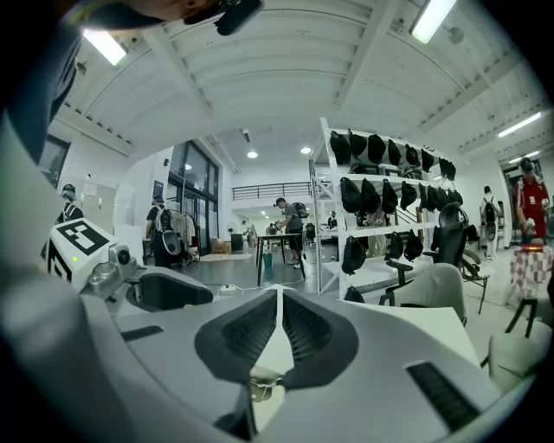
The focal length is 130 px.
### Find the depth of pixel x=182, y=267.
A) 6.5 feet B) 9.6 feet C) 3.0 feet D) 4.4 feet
B

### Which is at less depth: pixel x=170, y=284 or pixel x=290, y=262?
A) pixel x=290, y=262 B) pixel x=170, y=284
B

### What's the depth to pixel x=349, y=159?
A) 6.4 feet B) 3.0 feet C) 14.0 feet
B

